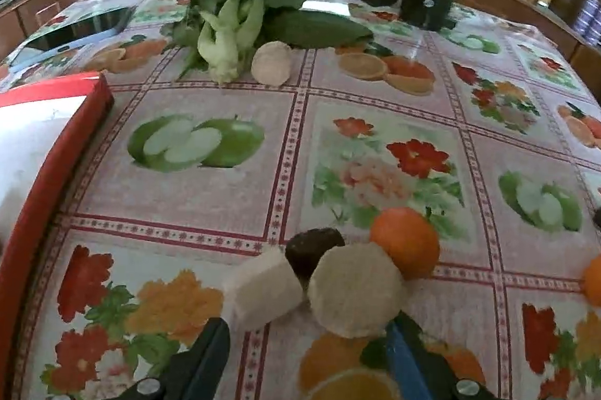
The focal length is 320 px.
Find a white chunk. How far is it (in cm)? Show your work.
Position in the image: (263, 289)
Endpoints: (232, 305), (293, 272)
Size in the image = sqrt((293 - 232)**2 + (305 - 272)**2) = 69 px
Real size ~ 2.6 cm
Depth = focal length * real size / size in the image = 320 * 2.6 / 69 = 12.1 cm
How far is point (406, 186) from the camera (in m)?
0.174
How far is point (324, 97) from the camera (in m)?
0.205
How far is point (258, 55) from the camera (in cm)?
18.9
